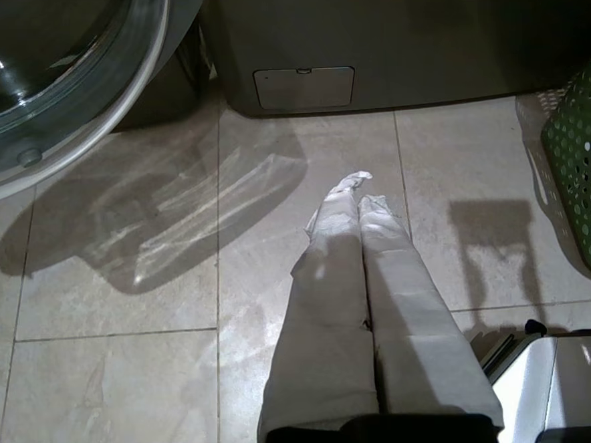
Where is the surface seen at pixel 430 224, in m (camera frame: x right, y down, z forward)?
(0.224, 0.006, 0.715)

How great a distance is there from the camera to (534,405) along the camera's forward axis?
411 mm

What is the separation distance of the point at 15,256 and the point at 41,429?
245 millimetres

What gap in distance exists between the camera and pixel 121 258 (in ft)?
2.17

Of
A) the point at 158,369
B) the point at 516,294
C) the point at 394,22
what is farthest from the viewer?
the point at 516,294

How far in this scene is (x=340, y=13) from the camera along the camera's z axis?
51.2 cm

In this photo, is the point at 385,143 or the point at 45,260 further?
the point at 385,143

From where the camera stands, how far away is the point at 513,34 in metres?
0.61

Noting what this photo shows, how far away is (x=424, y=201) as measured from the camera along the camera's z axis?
729mm

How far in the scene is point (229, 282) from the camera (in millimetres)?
661

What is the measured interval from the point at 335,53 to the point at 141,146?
1.162 ft

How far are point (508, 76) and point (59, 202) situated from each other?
750 millimetres

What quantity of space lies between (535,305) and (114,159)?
71.5cm

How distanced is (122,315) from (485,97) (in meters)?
0.72

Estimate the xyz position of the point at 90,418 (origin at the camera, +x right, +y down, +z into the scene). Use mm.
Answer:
(-271, 262, 585)

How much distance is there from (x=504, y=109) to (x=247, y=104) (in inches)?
18.78

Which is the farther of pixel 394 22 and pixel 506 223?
pixel 506 223

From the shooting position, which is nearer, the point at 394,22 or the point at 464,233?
the point at 394,22

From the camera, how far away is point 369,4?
0.51 m

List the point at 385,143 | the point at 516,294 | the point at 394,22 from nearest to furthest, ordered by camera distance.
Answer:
the point at 394,22 < the point at 516,294 < the point at 385,143

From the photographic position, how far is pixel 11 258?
65.2 centimetres

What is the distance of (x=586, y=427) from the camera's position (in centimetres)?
39.8

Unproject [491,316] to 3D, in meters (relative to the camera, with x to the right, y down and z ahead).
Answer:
(0.307, 0.149, 0.667)
